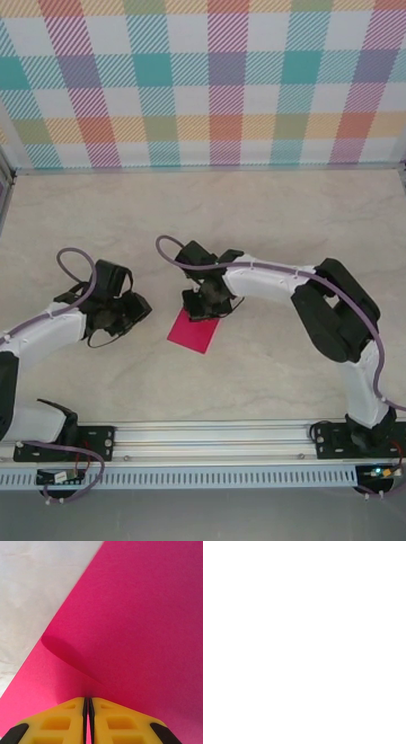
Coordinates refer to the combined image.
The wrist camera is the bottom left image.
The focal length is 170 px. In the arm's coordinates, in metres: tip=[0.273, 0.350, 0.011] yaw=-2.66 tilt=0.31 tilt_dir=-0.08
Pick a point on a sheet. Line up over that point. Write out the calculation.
Sheet: at (142, 625)
Spot straight below the gripper: (88, 704)
Offset right in the picture ≈ 0.025 m
Offset up in the picture ≈ 0.047 m
Picture right, in the arm's axes = (cos(yaw), sin(yaw)) = (cos(-2.66), sin(-2.66)) = (-0.886, -0.463)
Picture up, in the arm's axes = (-sin(yaw), cos(yaw)) = (0.463, -0.886)
Move = offset right × picture right + offset up × picture up = 0.025 × (-0.886, -0.463) + 0.047 × (0.463, -0.886) = (0.000, -0.053) m
New position = tip + move = (0.273, 0.350) + (0.000, -0.053) = (0.273, 0.297) m
Length of the move = √(0.000² + (-0.053)²) = 0.053 m
Lined up before moving (within 0.02 m)? 0.053 ≥ 0.02, so no
